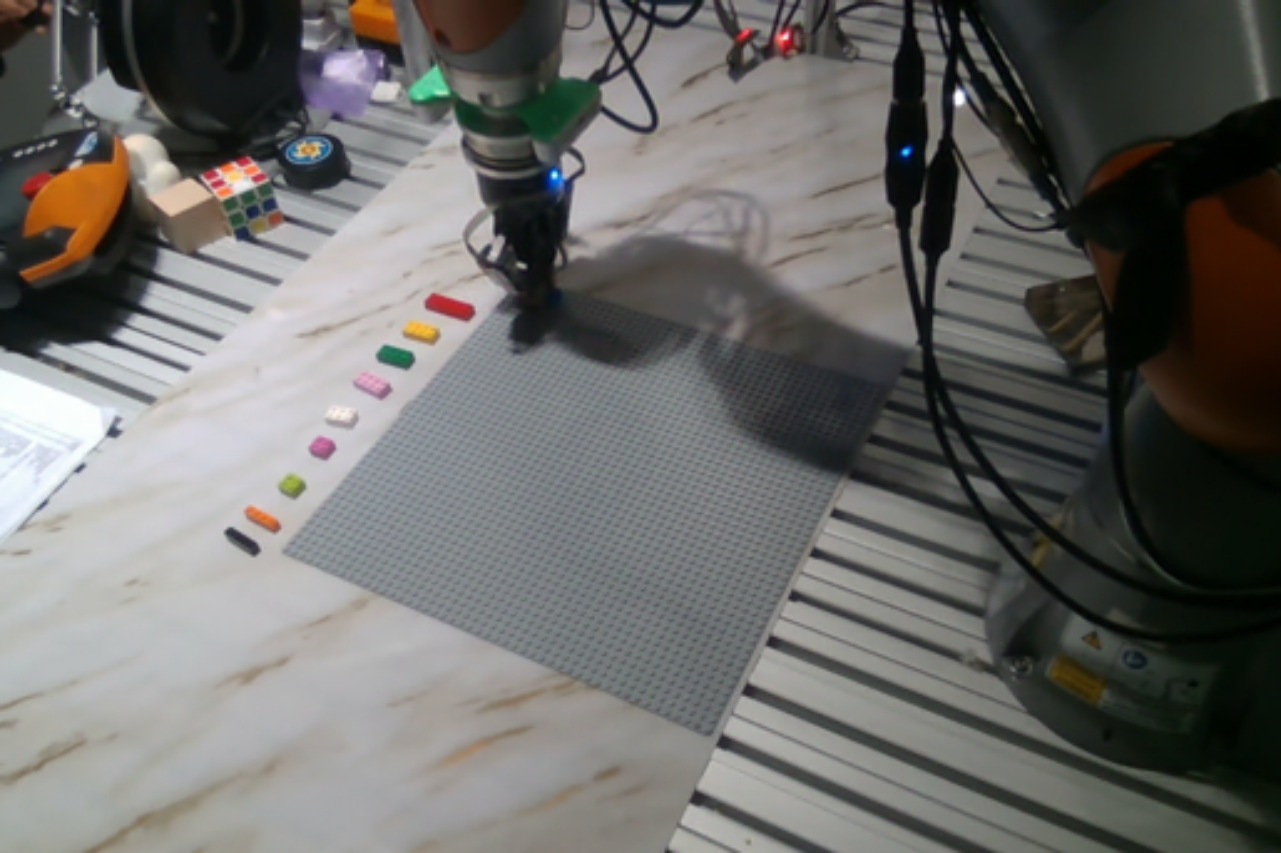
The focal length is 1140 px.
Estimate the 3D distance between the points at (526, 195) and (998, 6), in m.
0.523
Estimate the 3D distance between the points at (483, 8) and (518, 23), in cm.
3.1
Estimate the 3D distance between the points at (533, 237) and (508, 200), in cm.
5.5
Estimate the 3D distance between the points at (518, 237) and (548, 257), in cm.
7.7
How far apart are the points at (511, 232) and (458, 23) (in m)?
0.216
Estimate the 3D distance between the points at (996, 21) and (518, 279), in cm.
58.1
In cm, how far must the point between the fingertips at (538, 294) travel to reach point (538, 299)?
2.3
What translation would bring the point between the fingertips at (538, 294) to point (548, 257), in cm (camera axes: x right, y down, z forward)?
1.2, -3.2, -2.5
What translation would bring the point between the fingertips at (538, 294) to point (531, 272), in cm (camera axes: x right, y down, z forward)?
-0.2, -1.3, -5.7
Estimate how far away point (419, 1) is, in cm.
83.9
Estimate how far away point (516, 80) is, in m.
0.879
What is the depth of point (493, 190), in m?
0.984
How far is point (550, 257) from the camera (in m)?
1.101
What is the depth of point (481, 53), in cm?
85.4
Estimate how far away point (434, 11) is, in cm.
83.3
